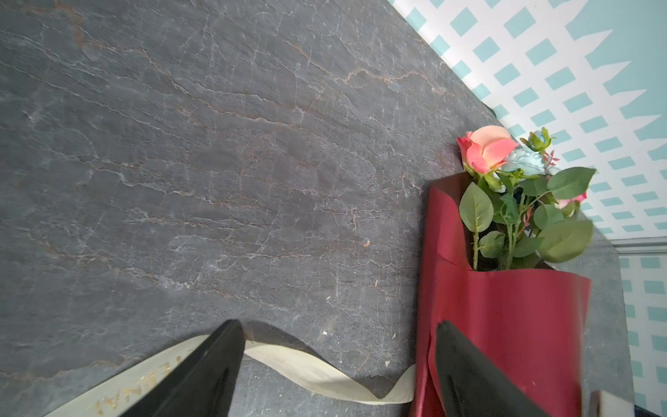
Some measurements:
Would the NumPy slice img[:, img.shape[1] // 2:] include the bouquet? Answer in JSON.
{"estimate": "yes"}
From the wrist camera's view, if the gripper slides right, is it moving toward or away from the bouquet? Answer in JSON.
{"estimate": "toward"}
